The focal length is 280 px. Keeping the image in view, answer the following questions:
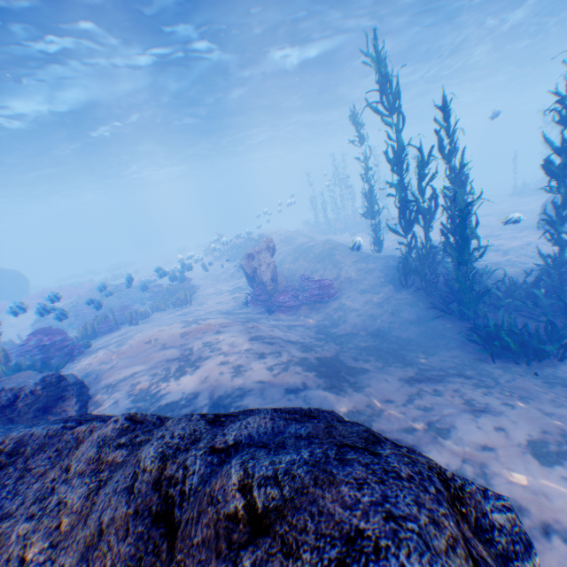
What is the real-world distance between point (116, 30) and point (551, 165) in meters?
16.5

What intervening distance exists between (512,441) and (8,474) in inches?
201

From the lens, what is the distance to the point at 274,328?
847 cm

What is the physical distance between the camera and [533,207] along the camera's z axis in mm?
21562

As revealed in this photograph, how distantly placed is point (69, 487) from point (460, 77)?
4110 centimetres

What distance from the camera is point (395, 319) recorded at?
9008 mm

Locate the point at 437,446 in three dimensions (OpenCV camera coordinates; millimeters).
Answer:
(2028, 2145, 3740)

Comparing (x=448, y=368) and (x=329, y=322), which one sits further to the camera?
(x=329, y=322)

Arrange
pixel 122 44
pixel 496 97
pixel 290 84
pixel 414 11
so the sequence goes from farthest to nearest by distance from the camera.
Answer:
pixel 496 97 → pixel 290 84 → pixel 414 11 → pixel 122 44

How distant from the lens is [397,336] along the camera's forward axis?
8.23 m

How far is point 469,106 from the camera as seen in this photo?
47219mm

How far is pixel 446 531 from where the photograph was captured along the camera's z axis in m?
0.71

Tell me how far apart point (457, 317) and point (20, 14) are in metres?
18.0

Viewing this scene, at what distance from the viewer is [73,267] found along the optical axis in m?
65.4

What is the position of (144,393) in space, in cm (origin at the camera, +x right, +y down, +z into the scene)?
(-263, 209, 538)

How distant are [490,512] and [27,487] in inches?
88.1

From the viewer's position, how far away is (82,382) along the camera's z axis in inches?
232

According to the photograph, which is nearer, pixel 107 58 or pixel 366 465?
pixel 366 465

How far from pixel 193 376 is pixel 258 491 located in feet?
16.8

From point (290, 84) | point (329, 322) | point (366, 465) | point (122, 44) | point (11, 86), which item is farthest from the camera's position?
point (290, 84)

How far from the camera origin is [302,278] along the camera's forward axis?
43.4ft

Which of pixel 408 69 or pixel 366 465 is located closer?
pixel 366 465

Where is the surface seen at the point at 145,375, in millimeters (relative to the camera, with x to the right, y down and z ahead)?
(-2919, 1943, 6008)
